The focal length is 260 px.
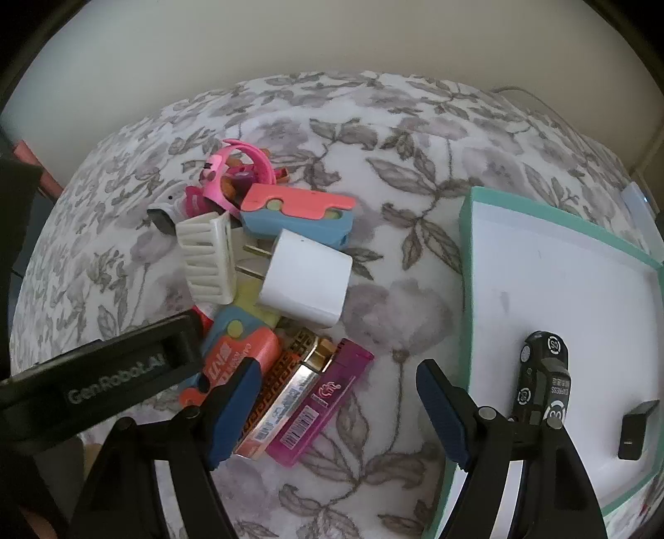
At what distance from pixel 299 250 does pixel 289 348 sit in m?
0.05

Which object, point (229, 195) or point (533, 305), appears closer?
point (533, 305)

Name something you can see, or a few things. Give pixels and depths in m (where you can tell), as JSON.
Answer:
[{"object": "magenta lighter", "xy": [319, 402], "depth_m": 0.124}, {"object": "orange case", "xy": [240, 356]}, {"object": "pink-and-blue case", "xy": [296, 209], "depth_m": 0.148}, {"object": "teal-rimmed white tray", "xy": [467, 257], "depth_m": 0.131}, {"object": "black toy car", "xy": [543, 373], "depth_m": 0.097}, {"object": "black block", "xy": [637, 429]}]

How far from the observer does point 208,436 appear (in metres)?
0.06

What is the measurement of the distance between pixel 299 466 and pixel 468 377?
0.340ft

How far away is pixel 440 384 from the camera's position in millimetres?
84

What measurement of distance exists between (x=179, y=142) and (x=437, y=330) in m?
0.37

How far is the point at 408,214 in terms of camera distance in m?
0.17

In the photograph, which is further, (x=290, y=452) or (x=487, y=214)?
(x=487, y=214)

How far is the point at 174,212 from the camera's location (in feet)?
0.54

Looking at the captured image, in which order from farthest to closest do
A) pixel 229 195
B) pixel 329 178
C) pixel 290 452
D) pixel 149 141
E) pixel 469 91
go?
pixel 149 141, pixel 469 91, pixel 329 178, pixel 229 195, pixel 290 452

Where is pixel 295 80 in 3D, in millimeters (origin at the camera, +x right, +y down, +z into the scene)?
(-59, -307, 271)

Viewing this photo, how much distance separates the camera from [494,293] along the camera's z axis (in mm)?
139

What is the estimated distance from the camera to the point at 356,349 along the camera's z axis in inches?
5.22

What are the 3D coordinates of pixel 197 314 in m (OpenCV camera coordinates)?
(-0.084, 0.013, 0.139)

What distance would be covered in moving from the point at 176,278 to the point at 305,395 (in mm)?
137

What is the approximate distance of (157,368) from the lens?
0.218ft

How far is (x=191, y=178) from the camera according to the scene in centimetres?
20.0
